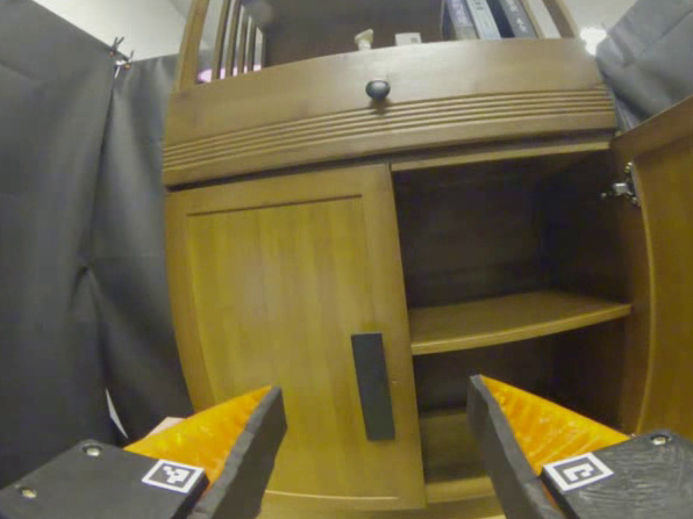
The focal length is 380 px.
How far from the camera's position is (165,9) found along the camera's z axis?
1.879m

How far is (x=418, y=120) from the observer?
1.317ft

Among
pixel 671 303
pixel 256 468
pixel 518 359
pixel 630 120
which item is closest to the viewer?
pixel 256 468

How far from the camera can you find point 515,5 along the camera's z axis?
47.9 cm

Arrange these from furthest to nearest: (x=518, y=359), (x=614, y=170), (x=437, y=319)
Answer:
(x=518, y=359) → (x=437, y=319) → (x=614, y=170)

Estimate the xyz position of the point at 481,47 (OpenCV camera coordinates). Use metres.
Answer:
(0.177, -0.311, 0.387)

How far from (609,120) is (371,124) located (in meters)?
0.307

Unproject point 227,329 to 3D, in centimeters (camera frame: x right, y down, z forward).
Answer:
(-14.7, 10.1, 44.0)

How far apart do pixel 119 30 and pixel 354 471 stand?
2.453 m

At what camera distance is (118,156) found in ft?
3.451

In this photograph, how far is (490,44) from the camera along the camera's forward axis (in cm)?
38.4

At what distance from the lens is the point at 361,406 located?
416 millimetres

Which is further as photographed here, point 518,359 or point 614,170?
point 518,359

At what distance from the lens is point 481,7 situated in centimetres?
50.3

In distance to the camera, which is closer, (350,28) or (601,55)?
(350,28)

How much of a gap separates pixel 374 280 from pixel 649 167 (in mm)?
337

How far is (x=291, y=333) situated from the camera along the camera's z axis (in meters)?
0.428

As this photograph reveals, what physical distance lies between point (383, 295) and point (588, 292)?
34.8 cm

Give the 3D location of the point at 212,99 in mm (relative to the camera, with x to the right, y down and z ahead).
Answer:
(-192, -246, 448)

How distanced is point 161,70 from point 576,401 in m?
1.722

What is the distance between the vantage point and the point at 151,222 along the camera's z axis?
1050 millimetres

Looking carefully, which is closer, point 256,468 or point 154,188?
point 256,468

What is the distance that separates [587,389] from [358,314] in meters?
0.456
